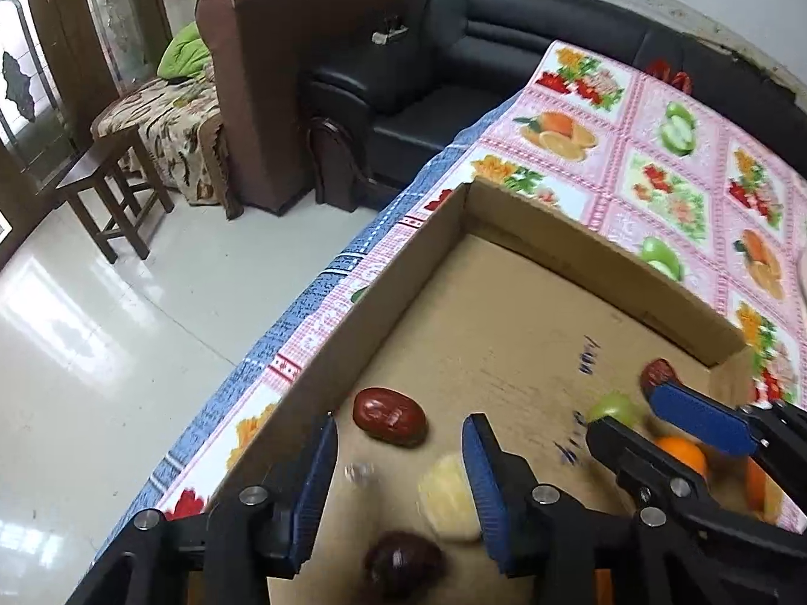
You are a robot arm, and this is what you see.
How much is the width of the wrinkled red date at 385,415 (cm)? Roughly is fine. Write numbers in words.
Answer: Two centimetres.
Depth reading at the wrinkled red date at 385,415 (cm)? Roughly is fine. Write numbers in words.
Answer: Fifteen centimetres.
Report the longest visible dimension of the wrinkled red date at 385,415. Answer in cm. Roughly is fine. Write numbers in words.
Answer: Three centimetres.
